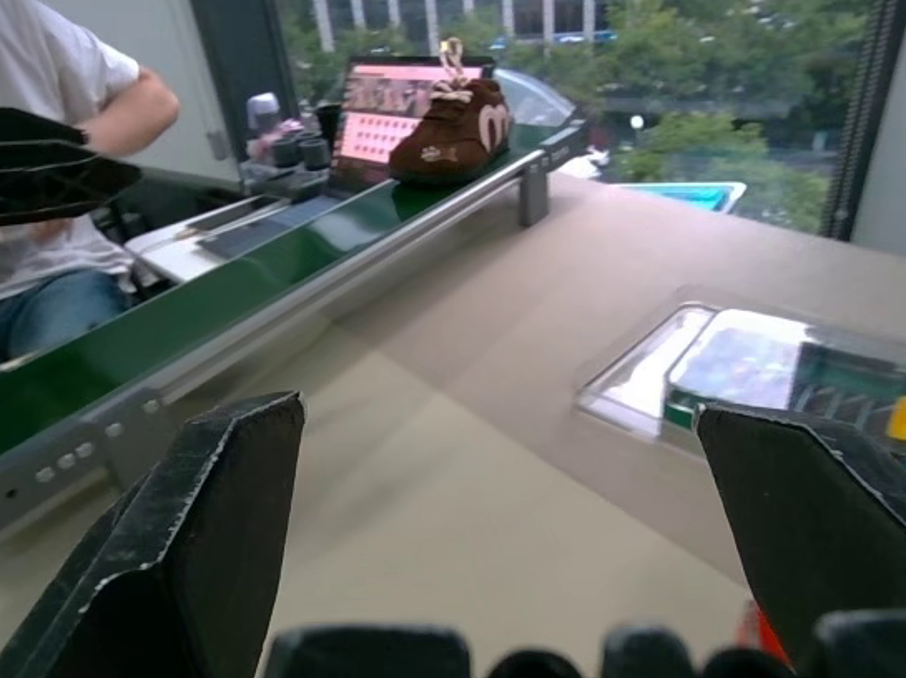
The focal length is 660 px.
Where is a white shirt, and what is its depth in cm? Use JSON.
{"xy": [4, 50], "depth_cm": 86.0}
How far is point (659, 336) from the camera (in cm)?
48.9
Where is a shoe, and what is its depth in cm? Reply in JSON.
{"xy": [461, 135], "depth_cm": 61.7}
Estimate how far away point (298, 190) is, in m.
1.008
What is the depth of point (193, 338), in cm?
41.2
